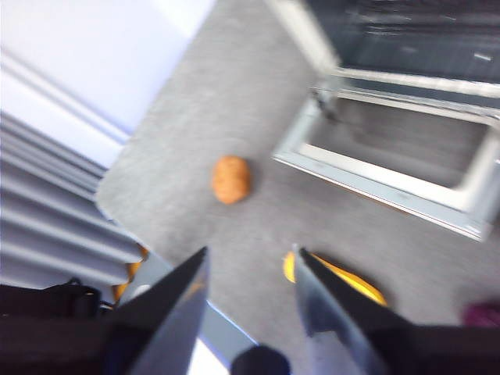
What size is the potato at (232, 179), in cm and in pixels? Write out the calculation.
Actual size ≈ 8.1 cm
Endpoints: (229, 203), (235, 156)
Apparent size = √((235 − 229)² + (203 − 156)²) = 47 px
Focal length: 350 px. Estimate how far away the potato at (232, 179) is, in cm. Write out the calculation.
Depth = focal length × actual size / apparent size = 350 × 8.1 / 47 = 60.3 cm
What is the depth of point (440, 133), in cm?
45.8
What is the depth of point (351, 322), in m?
0.08
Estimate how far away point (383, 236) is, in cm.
44.5
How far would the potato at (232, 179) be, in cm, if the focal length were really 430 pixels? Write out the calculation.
Depth = focal length × actual size / apparent size = 430 × 8.1 / 47 = 74.1 cm
